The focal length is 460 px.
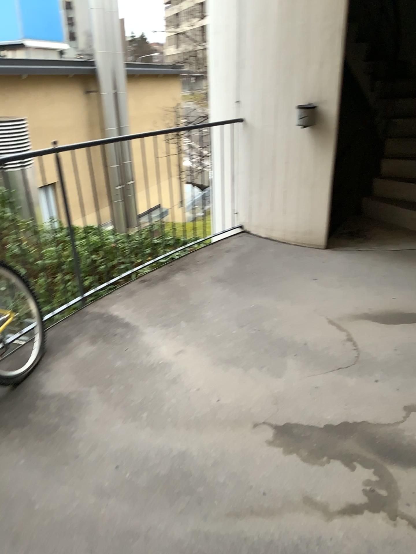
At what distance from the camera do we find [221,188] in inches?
173

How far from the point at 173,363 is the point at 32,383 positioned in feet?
2.31

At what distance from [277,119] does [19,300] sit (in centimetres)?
245

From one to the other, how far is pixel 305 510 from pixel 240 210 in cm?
307

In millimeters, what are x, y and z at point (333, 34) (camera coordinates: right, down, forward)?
(911, -1702, 3309)

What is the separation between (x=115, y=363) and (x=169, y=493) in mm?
903

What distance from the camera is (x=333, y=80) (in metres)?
3.43

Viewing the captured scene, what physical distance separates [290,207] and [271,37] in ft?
4.42

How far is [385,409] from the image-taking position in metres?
2.04

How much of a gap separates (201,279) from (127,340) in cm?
94

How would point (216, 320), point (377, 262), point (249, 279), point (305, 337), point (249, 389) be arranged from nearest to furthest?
point (249, 389)
point (305, 337)
point (216, 320)
point (249, 279)
point (377, 262)

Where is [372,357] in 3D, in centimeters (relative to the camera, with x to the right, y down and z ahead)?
(88, 46, 243)

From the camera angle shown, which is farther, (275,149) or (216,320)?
(275,149)

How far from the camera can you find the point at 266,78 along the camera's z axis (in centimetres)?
369

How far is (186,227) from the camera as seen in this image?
394cm

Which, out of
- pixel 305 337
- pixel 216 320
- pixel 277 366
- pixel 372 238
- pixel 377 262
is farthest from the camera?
pixel 372 238

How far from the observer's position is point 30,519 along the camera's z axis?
1.57 m

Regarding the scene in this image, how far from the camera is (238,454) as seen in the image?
1.82 metres

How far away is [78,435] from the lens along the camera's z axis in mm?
1932

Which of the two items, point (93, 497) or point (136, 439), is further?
point (136, 439)

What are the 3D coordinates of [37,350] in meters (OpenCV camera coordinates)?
(-0.92, 0.43, 2.49)

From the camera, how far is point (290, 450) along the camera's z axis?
72.2 inches

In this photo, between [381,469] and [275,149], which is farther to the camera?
[275,149]
